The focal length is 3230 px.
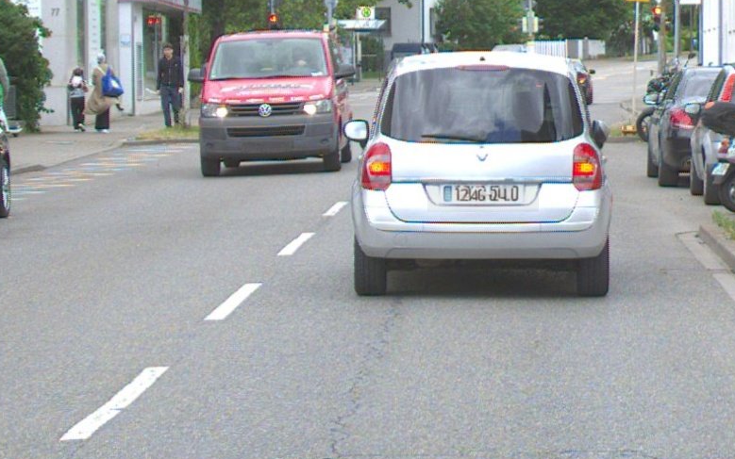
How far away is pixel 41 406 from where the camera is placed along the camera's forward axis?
14.9 metres

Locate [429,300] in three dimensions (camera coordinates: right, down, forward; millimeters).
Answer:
(402, 457, 21020)

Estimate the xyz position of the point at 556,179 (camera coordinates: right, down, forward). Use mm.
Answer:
(1162, -308, 19903)

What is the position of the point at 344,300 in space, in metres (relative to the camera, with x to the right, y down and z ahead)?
(-0.15, 0.45, 21.15)

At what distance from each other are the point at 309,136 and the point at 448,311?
23207 millimetres

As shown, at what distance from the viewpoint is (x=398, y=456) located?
12.7 m

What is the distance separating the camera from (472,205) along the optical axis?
20.0 m

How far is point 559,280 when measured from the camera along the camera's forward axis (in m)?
20.6

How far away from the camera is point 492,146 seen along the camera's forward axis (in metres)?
19.8

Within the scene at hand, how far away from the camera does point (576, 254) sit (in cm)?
1986

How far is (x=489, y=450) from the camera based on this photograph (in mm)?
13003

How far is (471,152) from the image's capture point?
20.0 meters

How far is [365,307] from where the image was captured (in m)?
20.4
